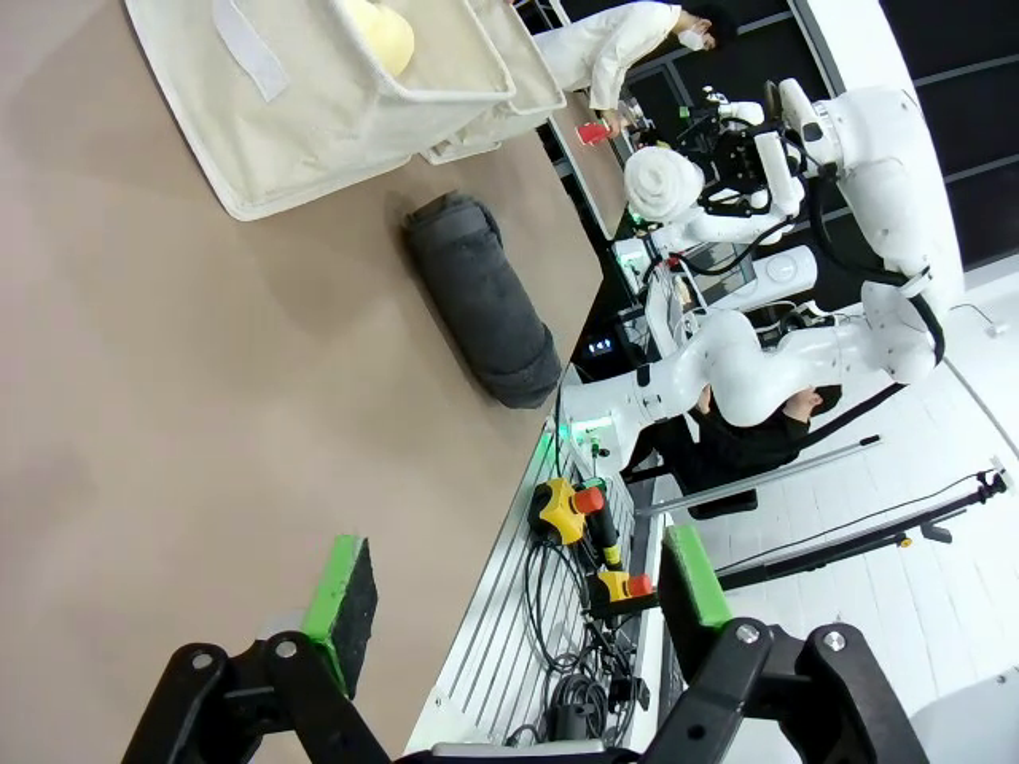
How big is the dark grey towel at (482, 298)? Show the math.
Physical size ~ 20.8 cm
Opposite edges: (434, 201), (536, 406)
Apparent size = sqrt((536 - 434)**2 + (406 - 201)**2) = 229 px
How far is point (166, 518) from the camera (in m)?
0.234
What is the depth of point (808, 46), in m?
3.359
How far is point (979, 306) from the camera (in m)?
3.422
